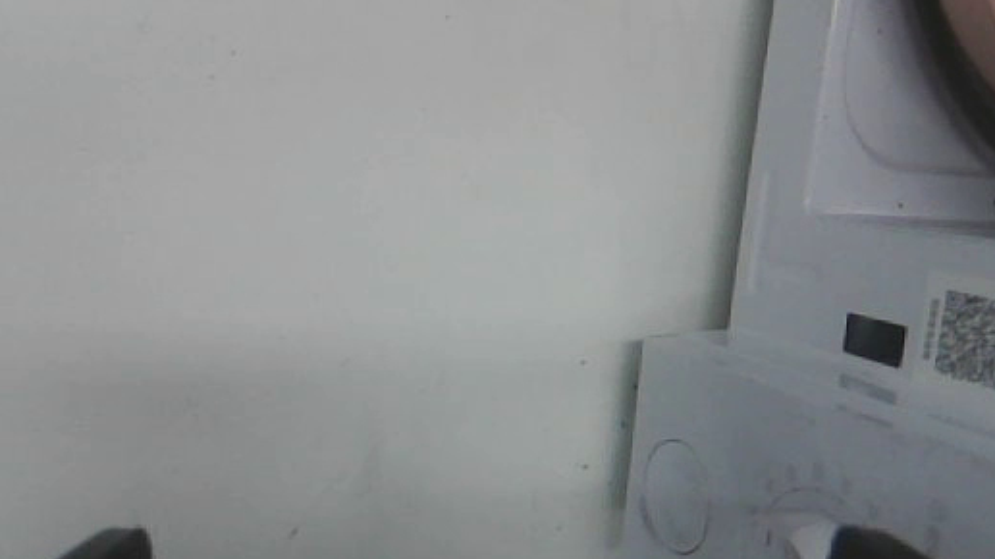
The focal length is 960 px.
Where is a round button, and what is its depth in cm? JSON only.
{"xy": [673, 496], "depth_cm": 31.8}
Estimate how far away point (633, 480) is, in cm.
34.1
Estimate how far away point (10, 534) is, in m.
0.275
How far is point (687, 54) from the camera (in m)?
0.328
